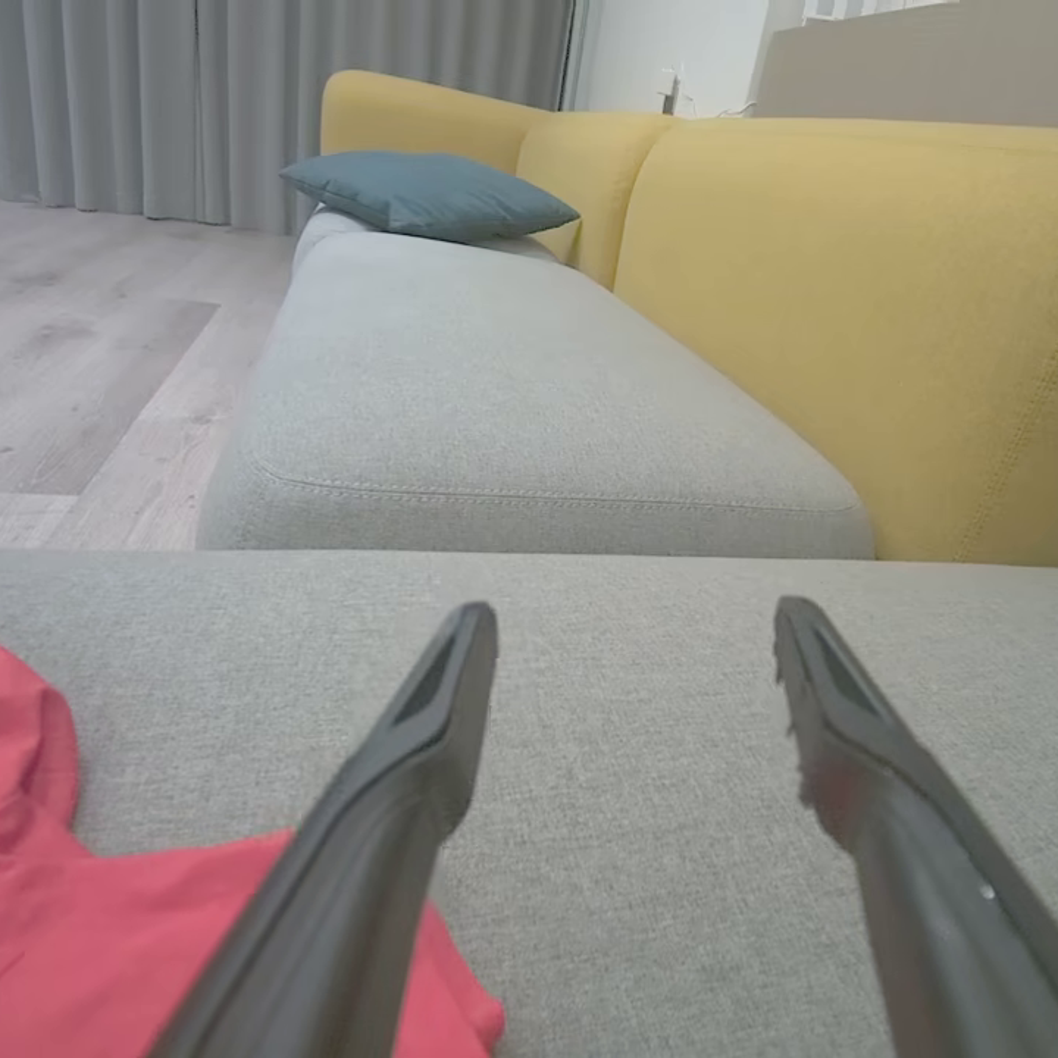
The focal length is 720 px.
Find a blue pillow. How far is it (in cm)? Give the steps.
Position in the image: (437, 196)
Edge pixels: (281, 173), (578, 216)
Size in pixels = √((578 - 281)² + (216 - 173)²) = 300 px
Real size ≈ 65.7 cm
Distance from the camera = focal length × real size / size in pixels = 720 × 65.7 / 300 = 157.7 cm
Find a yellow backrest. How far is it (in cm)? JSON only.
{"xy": [999, 299], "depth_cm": 60.0}
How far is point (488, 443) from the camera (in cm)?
55.3
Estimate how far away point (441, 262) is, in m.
1.136
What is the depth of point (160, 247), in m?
2.488
